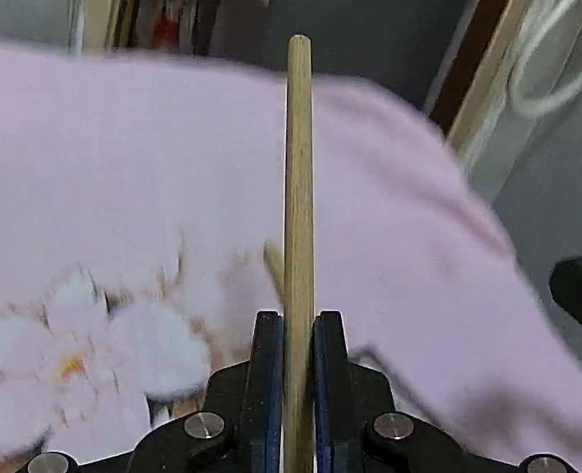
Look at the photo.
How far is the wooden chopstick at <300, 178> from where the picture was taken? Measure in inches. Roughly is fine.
About 6 in.
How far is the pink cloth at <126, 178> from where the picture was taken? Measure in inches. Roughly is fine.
About 11 in.
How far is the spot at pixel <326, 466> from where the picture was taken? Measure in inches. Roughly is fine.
About 3 in.
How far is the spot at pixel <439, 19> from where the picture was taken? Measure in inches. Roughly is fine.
About 45 in.
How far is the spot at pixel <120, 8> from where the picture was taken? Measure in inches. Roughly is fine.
About 27 in.
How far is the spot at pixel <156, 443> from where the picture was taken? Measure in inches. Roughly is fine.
About 3 in.
